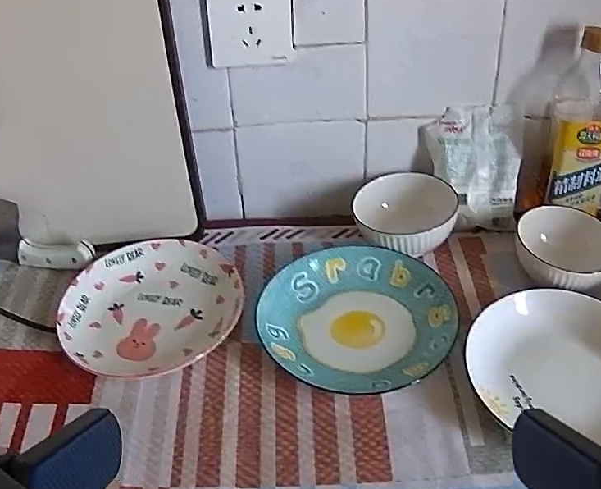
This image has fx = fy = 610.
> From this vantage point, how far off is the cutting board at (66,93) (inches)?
24.7 inches
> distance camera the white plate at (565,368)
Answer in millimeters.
562 millimeters
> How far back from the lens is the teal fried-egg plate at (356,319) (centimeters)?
62.5 centimeters
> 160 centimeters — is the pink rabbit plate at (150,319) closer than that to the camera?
yes
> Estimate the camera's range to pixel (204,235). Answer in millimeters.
748 millimeters
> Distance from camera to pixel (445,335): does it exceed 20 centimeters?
yes
